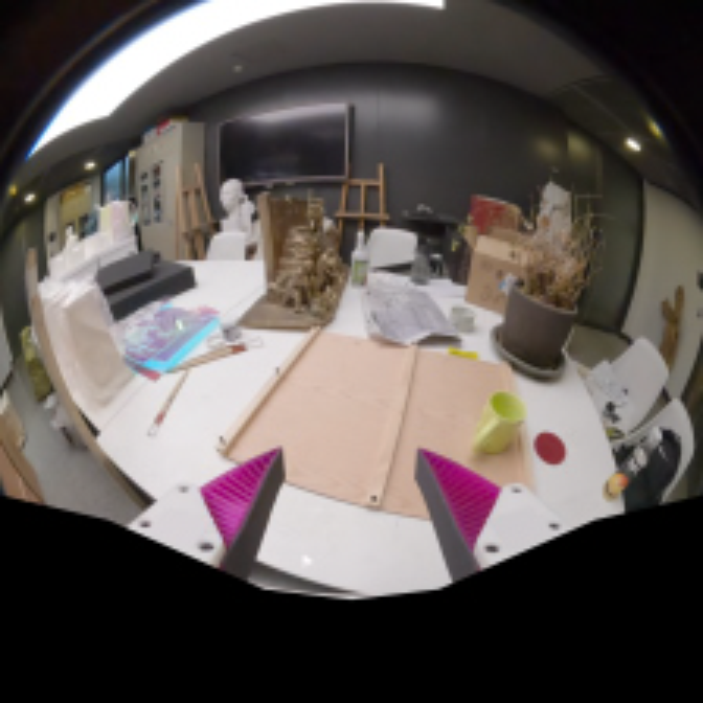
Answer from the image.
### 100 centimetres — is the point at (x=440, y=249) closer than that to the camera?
no

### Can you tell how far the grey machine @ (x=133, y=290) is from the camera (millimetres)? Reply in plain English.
The depth of the grey machine @ (x=133, y=290) is 859 millimetres.

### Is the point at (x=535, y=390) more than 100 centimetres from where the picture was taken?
no

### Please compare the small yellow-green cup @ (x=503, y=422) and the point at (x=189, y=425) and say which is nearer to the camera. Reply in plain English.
In the comparison between the small yellow-green cup @ (x=503, y=422) and the point at (x=189, y=425), the closer to the camera is the small yellow-green cup @ (x=503, y=422).

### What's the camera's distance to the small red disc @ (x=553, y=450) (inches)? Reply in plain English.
Relative to the camera, the small red disc @ (x=553, y=450) sits at a depth of 17.0 inches.

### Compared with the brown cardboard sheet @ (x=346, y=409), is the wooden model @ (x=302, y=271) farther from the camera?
yes

